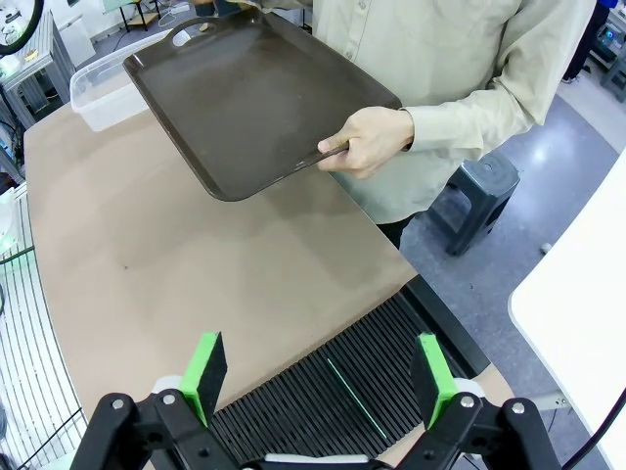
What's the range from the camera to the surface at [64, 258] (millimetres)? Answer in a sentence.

Along the camera's viewing axis, the surface at [64, 258] is 561 mm out.

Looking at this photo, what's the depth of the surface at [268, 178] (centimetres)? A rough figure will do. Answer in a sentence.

The z-distance from the camera to the surface at [268, 178] is 41 cm.

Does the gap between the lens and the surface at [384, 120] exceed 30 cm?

yes

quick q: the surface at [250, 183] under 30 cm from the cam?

no

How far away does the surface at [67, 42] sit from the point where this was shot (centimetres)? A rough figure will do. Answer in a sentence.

From the viewpoint of this photo, the surface at [67, 42] is 199 cm away.

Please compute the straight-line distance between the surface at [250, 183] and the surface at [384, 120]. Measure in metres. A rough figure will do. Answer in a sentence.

A straight line from the surface at [250, 183] to the surface at [384, 120] would be 0.18 m long.

